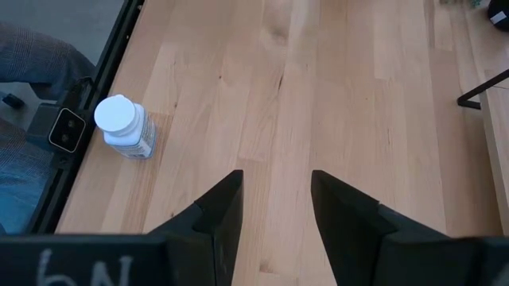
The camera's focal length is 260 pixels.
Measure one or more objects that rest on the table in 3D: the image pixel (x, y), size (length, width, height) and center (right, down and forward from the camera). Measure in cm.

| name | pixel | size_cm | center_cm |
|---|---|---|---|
| white pill bottle | [126, 127] | [4.7, 4.3, 8.2] | [-13.9, -1.1, 29.6] |

